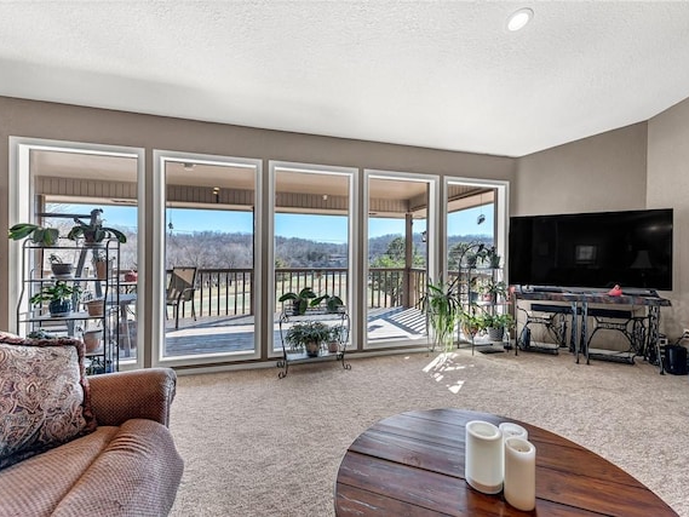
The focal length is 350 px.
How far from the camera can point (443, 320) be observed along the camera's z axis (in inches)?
153

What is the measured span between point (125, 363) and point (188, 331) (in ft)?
2.05

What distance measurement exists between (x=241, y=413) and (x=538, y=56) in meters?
3.46

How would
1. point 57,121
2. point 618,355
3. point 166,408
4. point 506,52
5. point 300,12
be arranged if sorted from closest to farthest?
1. point 166,408
2. point 300,12
3. point 506,52
4. point 57,121
5. point 618,355

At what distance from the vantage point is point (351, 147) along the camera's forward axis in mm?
3864

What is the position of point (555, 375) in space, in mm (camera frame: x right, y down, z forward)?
(2007, 1118, 3277)

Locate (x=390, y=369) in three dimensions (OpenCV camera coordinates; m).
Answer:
(0.46, 1.12, 3.48)

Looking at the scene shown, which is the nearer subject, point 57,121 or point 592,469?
point 592,469

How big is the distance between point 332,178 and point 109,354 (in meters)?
2.73

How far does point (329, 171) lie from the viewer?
3.82 m

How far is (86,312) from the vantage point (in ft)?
9.40

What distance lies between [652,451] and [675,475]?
0.23 m

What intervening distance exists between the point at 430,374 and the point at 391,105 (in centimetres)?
255

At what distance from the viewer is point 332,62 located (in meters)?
2.57

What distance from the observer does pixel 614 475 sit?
1128 millimetres

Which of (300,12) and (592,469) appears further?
(300,12)

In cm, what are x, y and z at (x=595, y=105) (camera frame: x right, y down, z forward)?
(245, -149, 336)

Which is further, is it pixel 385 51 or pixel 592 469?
pixel 385 51

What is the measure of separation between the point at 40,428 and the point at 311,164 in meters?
3.04

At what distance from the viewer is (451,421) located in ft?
4.93

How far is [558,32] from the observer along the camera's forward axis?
2.40 metres

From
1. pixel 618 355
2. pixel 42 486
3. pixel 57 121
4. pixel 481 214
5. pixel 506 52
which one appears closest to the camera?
pixel 42 486

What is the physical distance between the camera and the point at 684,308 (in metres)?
3.43
